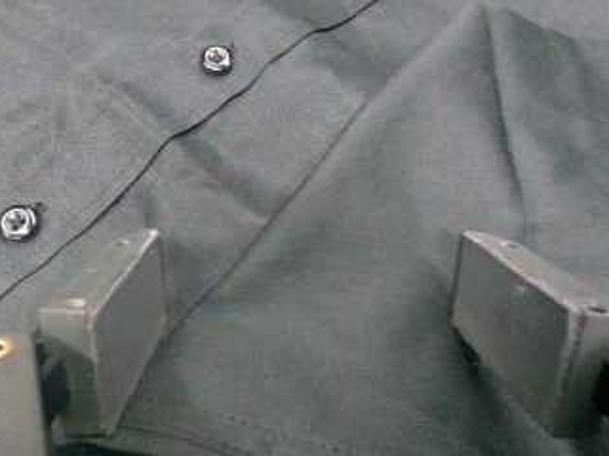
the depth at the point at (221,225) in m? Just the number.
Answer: 0.108
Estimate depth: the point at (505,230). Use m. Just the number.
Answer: 0.104
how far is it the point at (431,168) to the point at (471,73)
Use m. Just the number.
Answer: 0.041
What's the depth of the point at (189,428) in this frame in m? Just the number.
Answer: 0.078
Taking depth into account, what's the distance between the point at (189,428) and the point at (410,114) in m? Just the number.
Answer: 0.104
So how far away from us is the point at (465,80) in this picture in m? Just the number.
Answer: 0.137
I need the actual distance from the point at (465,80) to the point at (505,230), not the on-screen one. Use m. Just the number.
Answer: 0.058
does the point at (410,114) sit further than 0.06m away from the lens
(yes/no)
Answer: yes
